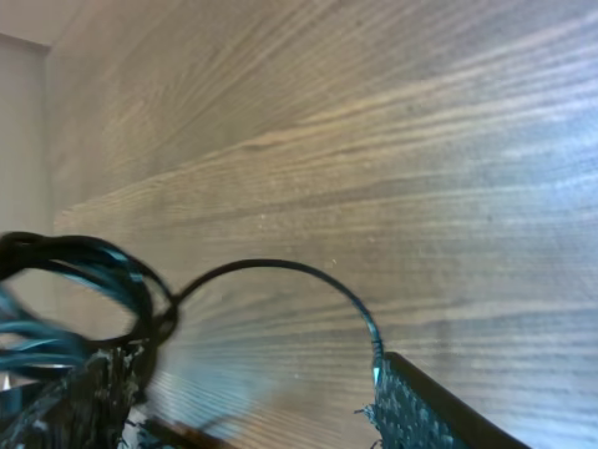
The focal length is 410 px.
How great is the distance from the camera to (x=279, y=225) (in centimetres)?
41.0

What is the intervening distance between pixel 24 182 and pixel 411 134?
2.992 feet

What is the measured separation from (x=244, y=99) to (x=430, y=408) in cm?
41.3

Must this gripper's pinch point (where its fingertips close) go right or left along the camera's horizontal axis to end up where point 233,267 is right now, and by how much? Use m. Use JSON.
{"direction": "left", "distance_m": 0.066}

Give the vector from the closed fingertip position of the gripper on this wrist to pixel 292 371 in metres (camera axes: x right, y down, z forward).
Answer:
(0.002, 0.112, 0.311)

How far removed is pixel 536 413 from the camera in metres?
0.269

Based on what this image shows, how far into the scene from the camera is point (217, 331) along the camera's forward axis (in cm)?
48.3

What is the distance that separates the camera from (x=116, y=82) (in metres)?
0.646

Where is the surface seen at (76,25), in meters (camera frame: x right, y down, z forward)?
(-0.447, -0.400, 0.766)

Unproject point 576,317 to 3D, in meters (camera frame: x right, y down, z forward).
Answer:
(0.162, 0.054, 0.254)

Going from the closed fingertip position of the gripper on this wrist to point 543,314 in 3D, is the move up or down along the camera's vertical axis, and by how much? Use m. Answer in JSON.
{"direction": "down", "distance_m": 0.021}

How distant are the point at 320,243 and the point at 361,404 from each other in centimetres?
14.2

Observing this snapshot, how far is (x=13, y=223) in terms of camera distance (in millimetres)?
847

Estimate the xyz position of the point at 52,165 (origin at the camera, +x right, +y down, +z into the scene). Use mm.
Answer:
(-573, -138, 886)

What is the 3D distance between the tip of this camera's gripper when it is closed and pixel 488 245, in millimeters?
233

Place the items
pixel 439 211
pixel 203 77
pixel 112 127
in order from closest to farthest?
pixel 439 211 < pixel 203 77 < pixel 112 127

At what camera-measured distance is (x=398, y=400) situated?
0.081 metres

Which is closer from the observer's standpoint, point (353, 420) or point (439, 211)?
point (439, 211)

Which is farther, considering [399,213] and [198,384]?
[198,384]

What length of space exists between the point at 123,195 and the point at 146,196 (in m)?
0.078

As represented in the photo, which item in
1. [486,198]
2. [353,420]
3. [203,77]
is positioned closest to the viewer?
[486,198]

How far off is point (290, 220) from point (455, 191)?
157mm

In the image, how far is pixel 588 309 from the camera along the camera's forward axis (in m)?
0.250

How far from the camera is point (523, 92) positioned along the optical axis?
0.267m

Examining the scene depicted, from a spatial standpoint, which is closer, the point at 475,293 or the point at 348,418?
the point at 475,293

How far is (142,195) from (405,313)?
0.436 m

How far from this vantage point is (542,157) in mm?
261
